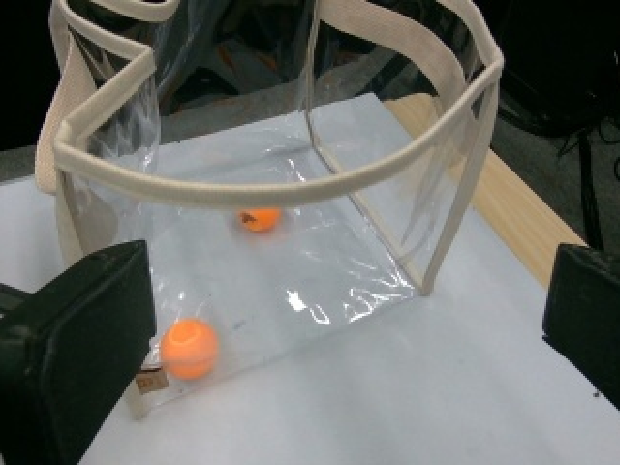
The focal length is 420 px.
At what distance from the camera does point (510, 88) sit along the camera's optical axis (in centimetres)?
153.6

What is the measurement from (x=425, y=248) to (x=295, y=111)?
20.9 cm

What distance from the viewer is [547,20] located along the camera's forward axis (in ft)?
4.246

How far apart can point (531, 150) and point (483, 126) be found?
1410mm

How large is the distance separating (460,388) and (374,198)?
189mm

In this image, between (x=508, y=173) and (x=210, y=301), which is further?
(x=508, y=173)

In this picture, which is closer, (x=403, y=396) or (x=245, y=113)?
(x=403, y=396)

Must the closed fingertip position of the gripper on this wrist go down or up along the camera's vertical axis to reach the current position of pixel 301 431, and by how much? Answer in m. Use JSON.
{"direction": "down", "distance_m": 0.132}

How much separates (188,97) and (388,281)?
9.46 inches

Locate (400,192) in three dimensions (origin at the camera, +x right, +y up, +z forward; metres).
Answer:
(0.091, 0.040, 0.426)

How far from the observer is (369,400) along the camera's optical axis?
0.306m

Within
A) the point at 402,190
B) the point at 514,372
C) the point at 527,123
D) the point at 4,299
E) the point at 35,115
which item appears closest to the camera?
the point at 4,299

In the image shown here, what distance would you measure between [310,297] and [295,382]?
0.235 ft

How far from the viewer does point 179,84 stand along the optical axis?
0.354 m

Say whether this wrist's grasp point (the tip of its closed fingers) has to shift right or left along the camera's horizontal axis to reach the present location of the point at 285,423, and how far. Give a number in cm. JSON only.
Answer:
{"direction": "left", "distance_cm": 2.7}

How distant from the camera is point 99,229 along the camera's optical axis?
0.185 m

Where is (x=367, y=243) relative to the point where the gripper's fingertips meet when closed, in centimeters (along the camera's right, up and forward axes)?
(4.3, -0.4, 27.7)

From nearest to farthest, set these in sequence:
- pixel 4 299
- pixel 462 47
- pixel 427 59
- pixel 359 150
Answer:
1. pixel 4 299
2. pixel 462 47
3. pixel 427 59
4. pixel 359 150

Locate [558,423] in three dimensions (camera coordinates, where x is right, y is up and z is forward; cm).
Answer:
(18.1, -13.9, 30.3)

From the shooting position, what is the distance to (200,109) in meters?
0.402

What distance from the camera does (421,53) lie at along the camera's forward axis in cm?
30.3

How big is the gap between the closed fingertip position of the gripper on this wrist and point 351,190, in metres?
0.044

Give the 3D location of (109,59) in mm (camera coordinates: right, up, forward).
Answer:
(-110, 95, 230)

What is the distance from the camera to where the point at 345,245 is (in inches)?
15.21

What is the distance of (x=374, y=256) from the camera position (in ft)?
1.248

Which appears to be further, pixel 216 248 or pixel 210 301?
pixel 216 248

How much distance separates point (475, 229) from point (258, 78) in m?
0.252
